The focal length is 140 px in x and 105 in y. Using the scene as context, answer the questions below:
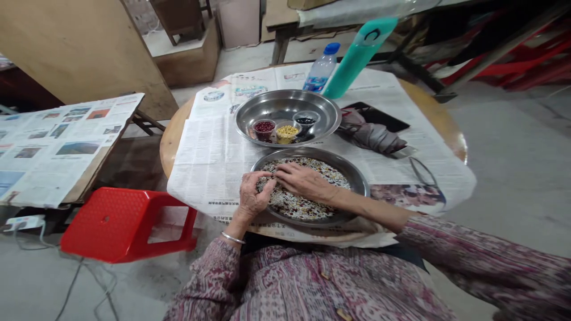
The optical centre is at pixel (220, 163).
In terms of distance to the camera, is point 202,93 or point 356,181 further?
point 202,93

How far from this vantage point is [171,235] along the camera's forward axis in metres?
0.89

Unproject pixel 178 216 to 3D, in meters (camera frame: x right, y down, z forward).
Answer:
(-0.279, 0.468, 0.951)

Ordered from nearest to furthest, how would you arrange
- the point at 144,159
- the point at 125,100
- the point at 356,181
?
1. the point at 356,181
2. the point at 125,100
3. the point at 144,159

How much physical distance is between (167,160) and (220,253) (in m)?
0.38

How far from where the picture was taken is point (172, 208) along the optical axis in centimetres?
97.8

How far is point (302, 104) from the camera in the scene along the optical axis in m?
0.41

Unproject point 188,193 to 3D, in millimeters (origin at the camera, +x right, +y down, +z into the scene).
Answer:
(-94, 117, 418)

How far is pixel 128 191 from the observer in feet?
1.89

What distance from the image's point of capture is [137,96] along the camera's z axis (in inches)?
35.83

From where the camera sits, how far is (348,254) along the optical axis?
1.103 feet

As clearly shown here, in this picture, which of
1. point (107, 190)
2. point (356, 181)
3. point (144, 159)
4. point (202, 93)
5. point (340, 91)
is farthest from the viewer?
point (144, 159)

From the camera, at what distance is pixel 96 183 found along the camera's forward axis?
0.77m

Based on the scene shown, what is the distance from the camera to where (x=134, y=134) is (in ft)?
4.91

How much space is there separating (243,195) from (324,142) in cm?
31.8

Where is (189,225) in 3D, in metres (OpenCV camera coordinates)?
(-0.165, 0.433, 0.760)

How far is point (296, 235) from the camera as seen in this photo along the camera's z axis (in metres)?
0.32

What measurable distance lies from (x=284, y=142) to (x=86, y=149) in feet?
3.07

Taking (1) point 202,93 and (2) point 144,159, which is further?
(2) point 144,159

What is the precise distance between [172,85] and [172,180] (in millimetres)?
2000

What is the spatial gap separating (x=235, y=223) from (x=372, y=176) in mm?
369

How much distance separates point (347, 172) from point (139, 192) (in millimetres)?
669
